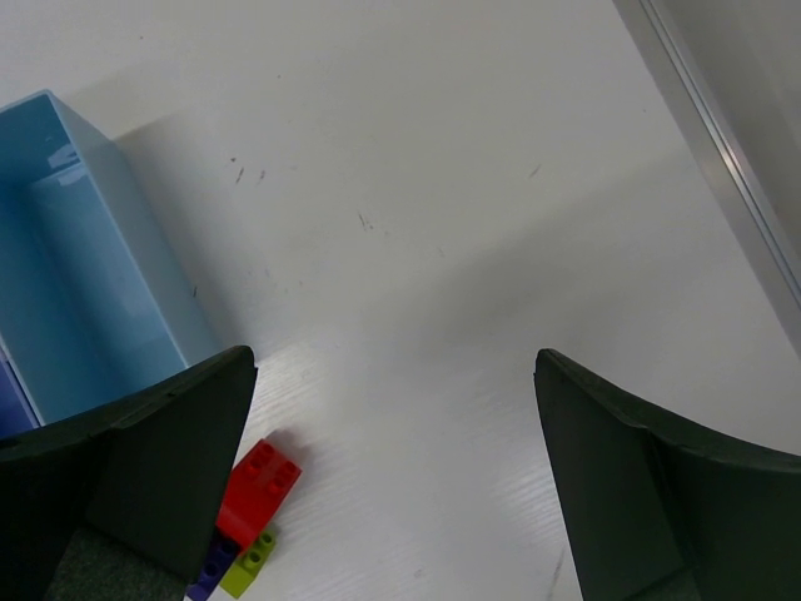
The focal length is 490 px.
[request] Suppose a robot must pull the light blue bin at (102, 318), not push it, so it lines up with the image centre. Which side of the light blue bin at (102, 318) should the gripper hold, right or left?
[reply] right
[request] If this photo were printed and then turned round through a half circle, which side would the light blue bin at (102, 318) be on, left or right?
[reply] right
